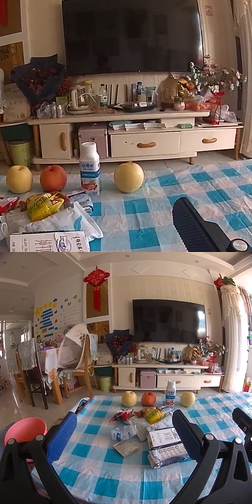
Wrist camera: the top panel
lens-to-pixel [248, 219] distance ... 0.41 meters
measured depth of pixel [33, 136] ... 1.69 meters
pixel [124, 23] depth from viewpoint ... 1.70 meters
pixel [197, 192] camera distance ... 0.54 meters
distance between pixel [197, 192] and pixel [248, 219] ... 0.17 meters
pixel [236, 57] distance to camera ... 1.88 meters
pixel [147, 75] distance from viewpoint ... 1.88 meters
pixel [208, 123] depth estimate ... 1.72 meters
